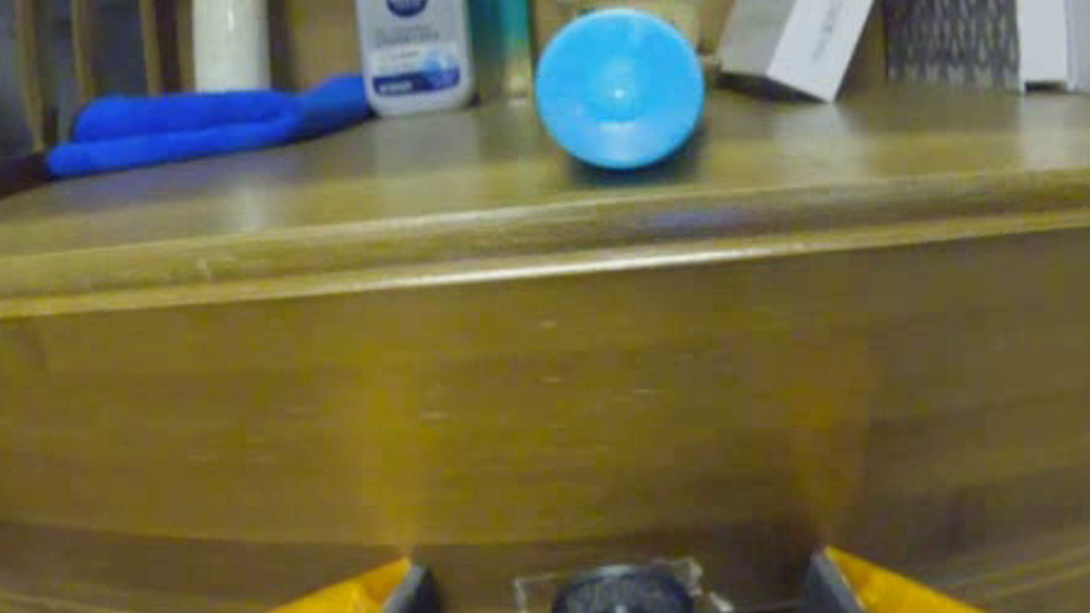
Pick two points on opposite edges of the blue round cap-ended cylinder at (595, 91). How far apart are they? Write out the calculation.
True size: about 3.3 cm
Edges: (536, 91), (706, 91)
Size in the image = 706 - 536 = 170 px
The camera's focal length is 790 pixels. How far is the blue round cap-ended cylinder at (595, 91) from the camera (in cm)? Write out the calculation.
Distance = focal length * true size / size in the image = 790 * 3.3 / 170 = 15.3 cm
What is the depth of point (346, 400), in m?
0.123
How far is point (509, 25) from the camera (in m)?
0.422
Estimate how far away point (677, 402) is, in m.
0.126
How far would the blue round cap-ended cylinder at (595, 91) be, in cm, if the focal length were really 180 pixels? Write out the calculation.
Distance = focal length * true size / size in the image = 180 * 3.3 / 170 = 3.5 cm
